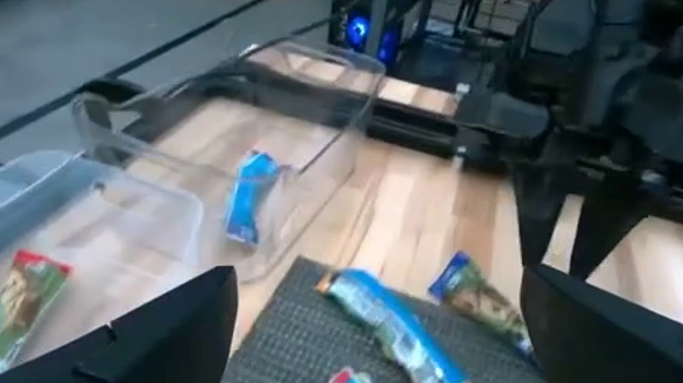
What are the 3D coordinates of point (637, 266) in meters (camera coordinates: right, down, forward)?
(0.275, 0.070, 0.449)

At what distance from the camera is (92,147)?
1.114ft

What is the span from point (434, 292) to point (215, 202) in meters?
0.184

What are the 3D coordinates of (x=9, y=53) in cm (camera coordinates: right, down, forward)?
(-176.0, -73.4, 256.6)

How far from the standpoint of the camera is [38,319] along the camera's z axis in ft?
1.008

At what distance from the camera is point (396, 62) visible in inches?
92.26

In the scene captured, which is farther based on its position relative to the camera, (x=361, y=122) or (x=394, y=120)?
(x=394, y=120)

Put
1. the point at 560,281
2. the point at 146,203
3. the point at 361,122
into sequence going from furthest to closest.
1. the point at 361,122
2. the point at 146,203
3. the point at 560,281

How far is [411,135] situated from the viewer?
565mm

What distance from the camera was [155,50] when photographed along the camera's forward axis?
2.812 m

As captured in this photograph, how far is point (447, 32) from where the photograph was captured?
2.761 metres

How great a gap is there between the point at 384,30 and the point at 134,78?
137.4 cm

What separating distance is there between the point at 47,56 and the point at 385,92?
2.580m

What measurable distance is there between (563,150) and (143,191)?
10.90 inches

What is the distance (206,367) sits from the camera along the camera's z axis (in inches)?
3.44

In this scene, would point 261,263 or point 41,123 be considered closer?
point 261,263

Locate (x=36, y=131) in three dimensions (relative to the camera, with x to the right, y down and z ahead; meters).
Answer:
(-1.266, -0.250, 2.006)

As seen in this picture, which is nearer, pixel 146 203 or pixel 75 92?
pixel 146 203

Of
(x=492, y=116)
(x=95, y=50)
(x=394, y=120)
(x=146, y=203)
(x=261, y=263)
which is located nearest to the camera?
(x=492, y=116)

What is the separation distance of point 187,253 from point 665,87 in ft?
0.947

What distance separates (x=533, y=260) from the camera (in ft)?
1.042

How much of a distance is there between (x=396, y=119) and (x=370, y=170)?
3.92 inches

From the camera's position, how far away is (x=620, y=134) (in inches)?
11.24
